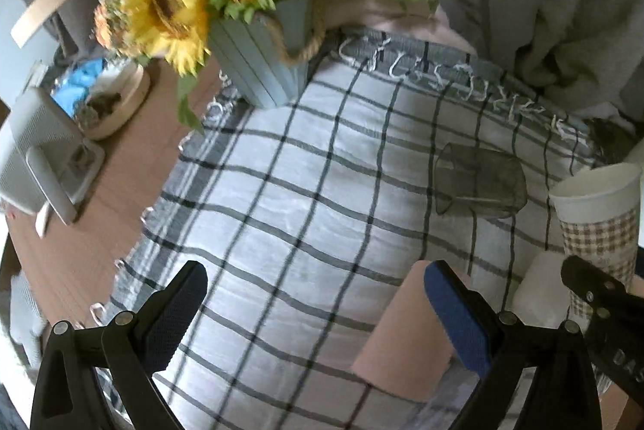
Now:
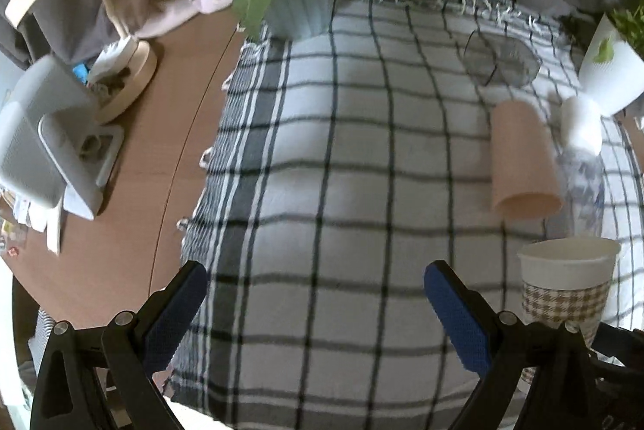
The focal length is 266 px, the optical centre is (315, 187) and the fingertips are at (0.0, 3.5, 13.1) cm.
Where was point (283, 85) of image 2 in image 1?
[223, 163]
